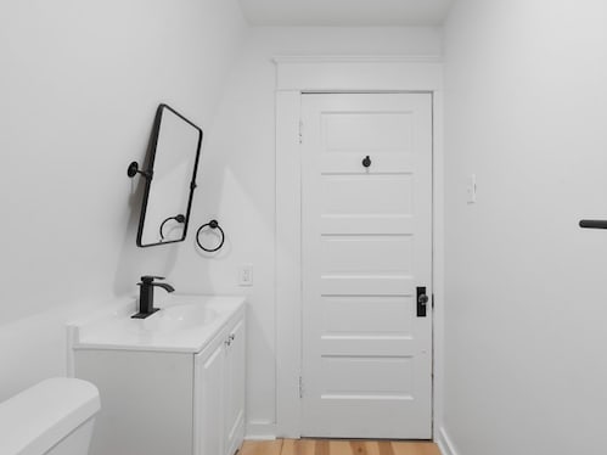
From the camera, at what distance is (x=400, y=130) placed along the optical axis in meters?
2.22

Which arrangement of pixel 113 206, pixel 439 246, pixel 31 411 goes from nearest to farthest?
pixel 31 411 < pixel 113 206 < pixel 439 246

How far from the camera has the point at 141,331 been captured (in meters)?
1.55

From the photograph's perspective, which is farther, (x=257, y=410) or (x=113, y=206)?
(x=257, y=410)

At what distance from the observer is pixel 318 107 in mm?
2260

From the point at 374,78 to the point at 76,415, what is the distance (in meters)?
2.07

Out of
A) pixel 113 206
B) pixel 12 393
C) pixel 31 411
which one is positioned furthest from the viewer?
pixel 113 206

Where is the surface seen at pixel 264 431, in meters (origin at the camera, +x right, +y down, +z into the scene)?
(-0.23, 1.21, 2.28)

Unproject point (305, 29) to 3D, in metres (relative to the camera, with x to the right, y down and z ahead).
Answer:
(0.02, -1.16, 2.26)

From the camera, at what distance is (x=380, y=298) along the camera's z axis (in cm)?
224

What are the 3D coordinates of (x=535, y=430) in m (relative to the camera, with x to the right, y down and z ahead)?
(0.75, 0.66, 1.20)

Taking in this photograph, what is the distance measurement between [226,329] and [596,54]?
1684mm

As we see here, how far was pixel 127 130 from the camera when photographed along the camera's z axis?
148 cm

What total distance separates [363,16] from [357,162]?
31.5 inches

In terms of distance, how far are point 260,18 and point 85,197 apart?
4.78 ft

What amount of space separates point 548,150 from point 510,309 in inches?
23.5

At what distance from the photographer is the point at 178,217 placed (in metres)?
2.03

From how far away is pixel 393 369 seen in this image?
7.37 ft

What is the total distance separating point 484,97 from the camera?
5.28 ft

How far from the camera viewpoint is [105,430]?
1425 mm

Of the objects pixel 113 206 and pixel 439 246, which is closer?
pixel 113 206

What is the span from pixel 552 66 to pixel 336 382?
191 cm

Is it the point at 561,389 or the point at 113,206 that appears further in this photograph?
the point at 113,206
